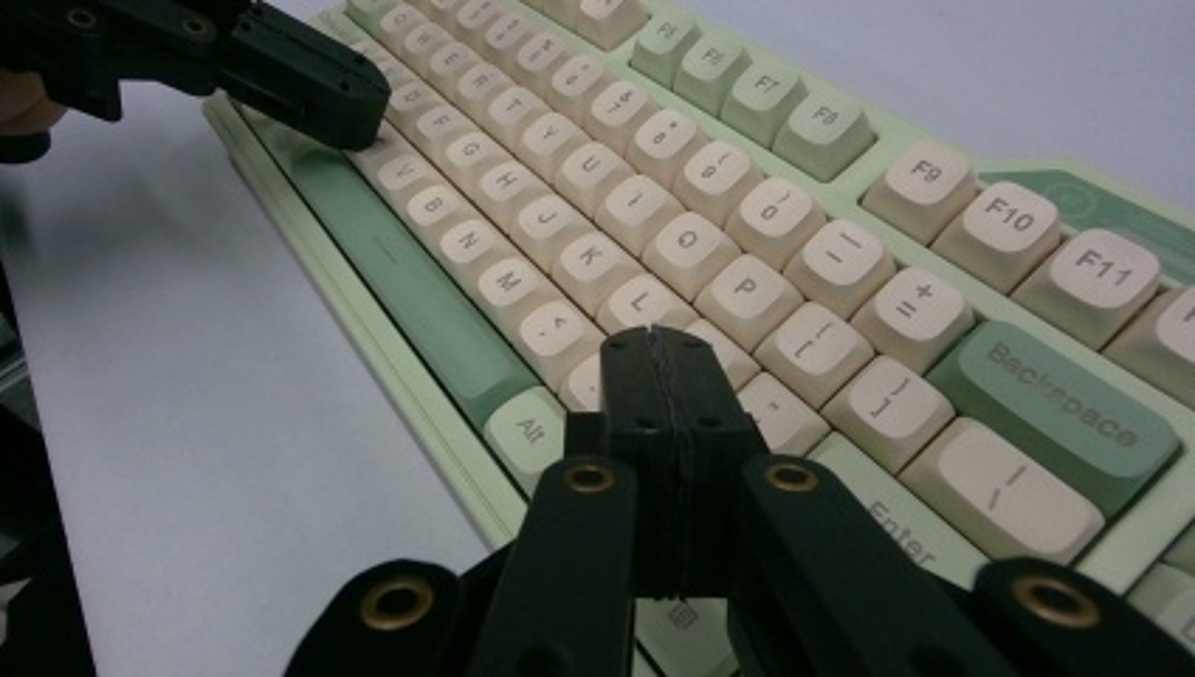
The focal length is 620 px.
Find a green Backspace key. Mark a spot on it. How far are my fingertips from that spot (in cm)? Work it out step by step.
Where the fingertips would meet: pixel (645, 374), depth ≈ 11.2 cm
Green Backspace key: pixel (1049, 393), depth ≈ 10.9 cm
Forward = object depth - fingertip depth = 10.9 - 11.2 = -0.3 cm
Right of the fingertips ≈ 7.2 cm
Down from the fingertips ≈ 0.3 cm
Total distance = sqrt(forward^2 + right^2 + down^2) = sqrt((-0.3)^2 + 7.2^2 + 0.3^2) = 7.2 cm
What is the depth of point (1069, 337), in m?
0.119
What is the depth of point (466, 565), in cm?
14.5
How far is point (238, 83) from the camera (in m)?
0.163
